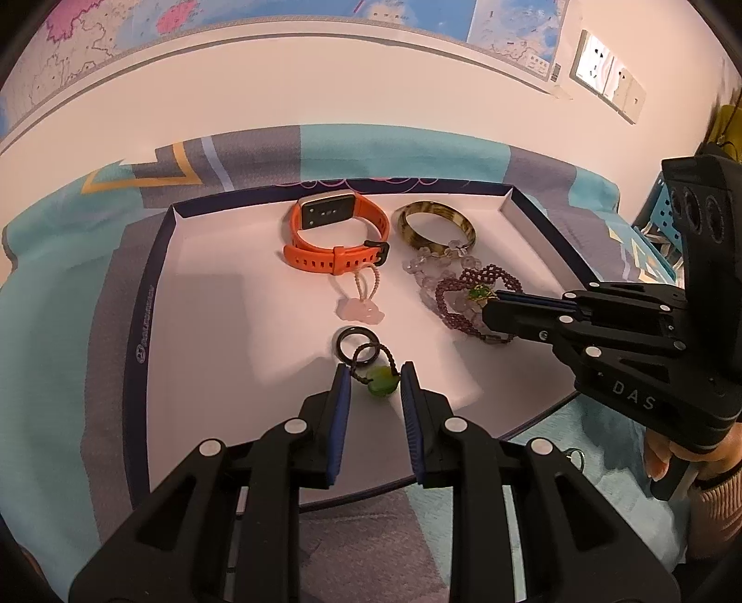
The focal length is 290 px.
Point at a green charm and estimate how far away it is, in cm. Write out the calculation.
Position in the image: (382, 384)
Endpoints: (380, 365), (386, 395)
Size in pixels = sqrt((386 - 380)^2 + (395 - 365)^2) = 31 px
Actual size: about 1.4 cm
Distance from the camera = focal length * actual size / size in pixels = 290 * 1.4 / 31 = 13.1 cm
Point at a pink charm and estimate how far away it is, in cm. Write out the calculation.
Position in the image: (354, 311)
Endpoints: (338, 308), (384, 314)
Size in pixels = sqrt((384 - 338)^2 + (314 - 308)^2) = 46 px
Actual size: about 2.5 cm
Distance from the camera = focal length * actual size / size in pixels = 290 * 2.5 / 46 = 15.8 cm
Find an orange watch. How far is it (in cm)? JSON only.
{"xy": [338, 206], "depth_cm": 19.2}
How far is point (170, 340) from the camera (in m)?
0.126
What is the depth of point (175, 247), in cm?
15.5
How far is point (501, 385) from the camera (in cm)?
14.2
